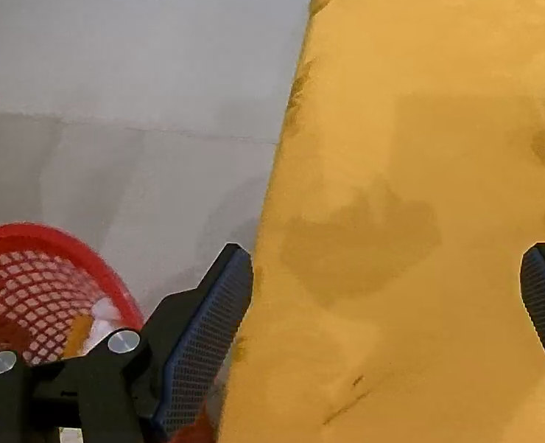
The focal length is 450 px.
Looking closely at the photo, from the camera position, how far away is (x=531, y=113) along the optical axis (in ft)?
0.868

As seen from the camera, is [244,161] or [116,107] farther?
[116,107]

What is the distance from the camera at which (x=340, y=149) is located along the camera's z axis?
271 mm

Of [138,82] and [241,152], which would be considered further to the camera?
[138,82]

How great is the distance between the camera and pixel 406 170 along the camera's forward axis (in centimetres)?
25.6

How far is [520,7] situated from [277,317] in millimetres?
337

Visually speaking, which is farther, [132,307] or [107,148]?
[107,148]

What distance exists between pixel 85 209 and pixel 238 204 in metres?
0.288

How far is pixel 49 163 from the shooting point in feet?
2.783

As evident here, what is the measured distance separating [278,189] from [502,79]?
181 millimetres

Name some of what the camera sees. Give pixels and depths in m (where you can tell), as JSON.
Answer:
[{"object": "yellow-clothed table", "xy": [458, 31], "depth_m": 0.317}, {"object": "red mesh basket", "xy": [16, 297]}]

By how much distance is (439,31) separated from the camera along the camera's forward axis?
32.0 cm

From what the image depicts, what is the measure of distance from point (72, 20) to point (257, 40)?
605 mm

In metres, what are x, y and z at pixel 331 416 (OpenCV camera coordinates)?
(0.022, 0.090, 0.194)

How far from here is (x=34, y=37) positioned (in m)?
1.121

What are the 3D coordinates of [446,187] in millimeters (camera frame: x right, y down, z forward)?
(99, -18, 246)

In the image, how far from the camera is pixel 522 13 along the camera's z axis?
32.2cm

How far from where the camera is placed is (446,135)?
26.5 cm
